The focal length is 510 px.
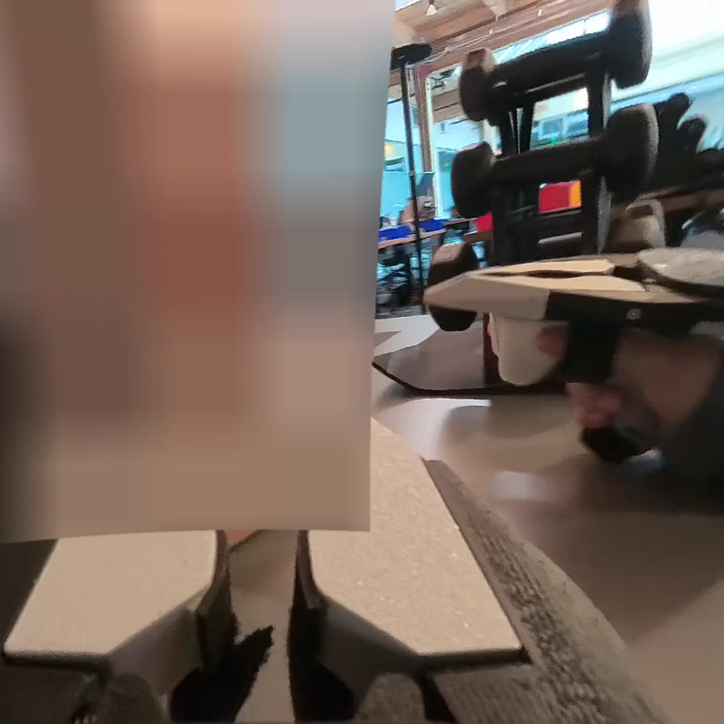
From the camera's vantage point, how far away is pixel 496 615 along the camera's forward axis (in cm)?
7.0

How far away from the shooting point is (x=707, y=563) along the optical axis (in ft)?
0.800

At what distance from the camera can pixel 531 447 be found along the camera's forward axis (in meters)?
0.374

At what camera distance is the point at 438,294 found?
0.307 m

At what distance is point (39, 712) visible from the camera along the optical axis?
47mm

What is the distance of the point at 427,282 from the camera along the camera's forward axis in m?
0.545

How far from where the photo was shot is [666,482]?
1.027 feet
